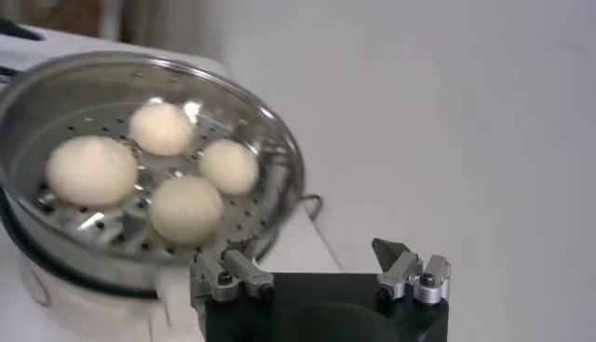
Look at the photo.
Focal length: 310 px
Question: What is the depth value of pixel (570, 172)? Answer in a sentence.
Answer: Its depth is about 30.7 cm.

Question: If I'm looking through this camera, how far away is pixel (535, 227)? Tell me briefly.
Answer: Depth: 33.4 cm.

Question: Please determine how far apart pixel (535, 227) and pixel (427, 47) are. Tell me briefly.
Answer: Straight line: 26.0 cm.

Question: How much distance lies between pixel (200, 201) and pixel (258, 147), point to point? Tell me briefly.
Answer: Estimated: 15.8 cm.

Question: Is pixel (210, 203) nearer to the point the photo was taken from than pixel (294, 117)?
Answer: yes

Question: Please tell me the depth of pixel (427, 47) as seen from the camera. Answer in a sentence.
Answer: It's roughly 41.7 cm from the lens.

